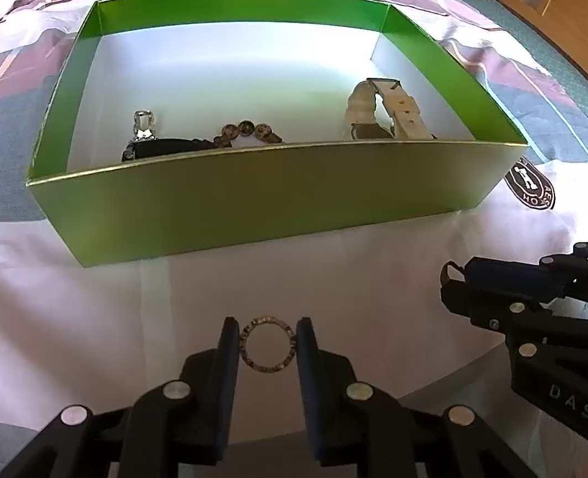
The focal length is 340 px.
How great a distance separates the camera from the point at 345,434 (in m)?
0.07

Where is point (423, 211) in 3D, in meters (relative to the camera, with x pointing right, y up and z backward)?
(0.087, 0.018, -0.214)

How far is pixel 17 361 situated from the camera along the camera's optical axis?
12.0 centimetres

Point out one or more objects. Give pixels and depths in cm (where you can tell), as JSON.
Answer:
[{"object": "green box", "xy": [265, 200], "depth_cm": 15.3}, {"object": "studded metal ring", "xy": [267, 345]}, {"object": "cream watch strap", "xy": [380, 116]}, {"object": "clear clasp", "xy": [144, 123]}, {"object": "beaded bracelet", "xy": [246, 132]}]

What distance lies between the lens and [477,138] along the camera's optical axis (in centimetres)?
22.3

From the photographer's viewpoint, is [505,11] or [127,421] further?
[505,11]

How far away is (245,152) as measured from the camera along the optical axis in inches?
4.81

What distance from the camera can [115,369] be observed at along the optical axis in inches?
5.30

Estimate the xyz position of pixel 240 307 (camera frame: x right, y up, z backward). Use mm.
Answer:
(-26, -34, -165)

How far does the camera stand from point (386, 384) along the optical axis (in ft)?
0.52

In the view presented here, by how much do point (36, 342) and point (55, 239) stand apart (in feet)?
0.20

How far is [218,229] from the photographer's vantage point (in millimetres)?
163

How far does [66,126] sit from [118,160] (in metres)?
0.06

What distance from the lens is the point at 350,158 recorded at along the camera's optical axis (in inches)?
5.63

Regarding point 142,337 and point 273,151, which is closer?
point 273,151

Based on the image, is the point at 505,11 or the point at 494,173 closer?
the point at 494,173

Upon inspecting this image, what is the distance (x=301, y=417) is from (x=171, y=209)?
0.368 ft

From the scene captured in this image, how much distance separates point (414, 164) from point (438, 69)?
0.15 meters
